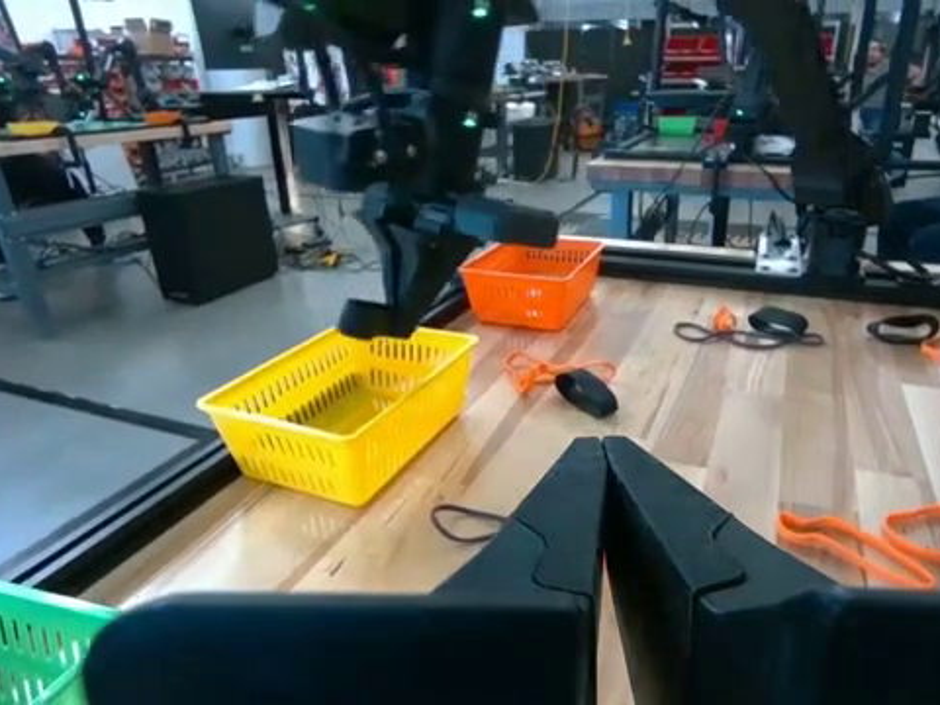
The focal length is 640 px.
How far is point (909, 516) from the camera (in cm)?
35.2
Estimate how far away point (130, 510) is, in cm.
34.0
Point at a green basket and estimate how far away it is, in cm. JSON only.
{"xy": [6, 635], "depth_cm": 23.7}
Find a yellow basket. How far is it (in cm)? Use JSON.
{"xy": [302, 402], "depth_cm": 43.7}
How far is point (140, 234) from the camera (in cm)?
366.4
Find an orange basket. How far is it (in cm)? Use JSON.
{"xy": [529, 284], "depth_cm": 60.4}
